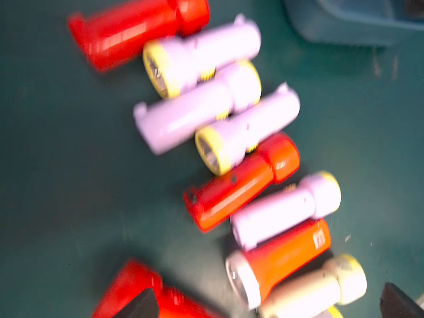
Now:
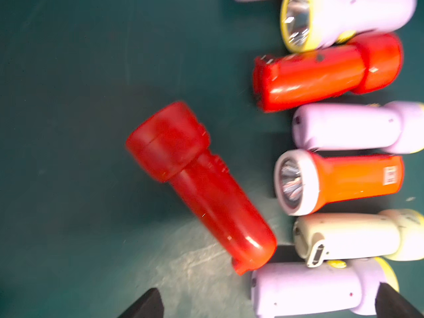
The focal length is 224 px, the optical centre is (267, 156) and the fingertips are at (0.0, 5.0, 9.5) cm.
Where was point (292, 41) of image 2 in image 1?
[211, 166]
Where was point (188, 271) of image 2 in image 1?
out of view
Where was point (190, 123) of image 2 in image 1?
[144, 277]
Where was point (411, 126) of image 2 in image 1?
[321, 196]
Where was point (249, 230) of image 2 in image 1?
out of view
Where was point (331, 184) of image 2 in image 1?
[272, 270]
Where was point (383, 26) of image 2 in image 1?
[279, 126]
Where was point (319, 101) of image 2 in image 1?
[244, 205]
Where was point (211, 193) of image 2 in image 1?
out of view
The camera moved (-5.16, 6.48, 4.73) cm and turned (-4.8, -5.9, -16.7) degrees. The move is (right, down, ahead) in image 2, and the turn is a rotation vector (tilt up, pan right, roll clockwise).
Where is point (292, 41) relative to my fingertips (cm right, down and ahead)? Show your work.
In image 1: (211, 166)
Lens distortion: small, but non-square pixels can throw off triangulation
Depth ≈ 18.2 cm
Right of the camera ≈ 2.1 cm
Down from the camera ≈ -8.8 cm
Offset = (right, down, depth) - fingertips = (2.1, -8.8, 18.2) - (0.0, 5.0, 9.5) = (2.1, -13.8, 8.7) cm
Between the fingers? no
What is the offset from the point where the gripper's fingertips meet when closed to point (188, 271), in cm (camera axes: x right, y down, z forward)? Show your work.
In image 1: out of view, so can't triangulate
Depth ≈ 18.0 cm
Right of the camera ≈ -6.4 cm
Down from the camera ≈ 8.6 cm
Offset = (right, down, depth) - fingertips = (-6.4, 8.6, 18.0) - (0.0, 5.0, 9.5) = (-6.4, 3.6, 8.5) cm
Between the fingers? no
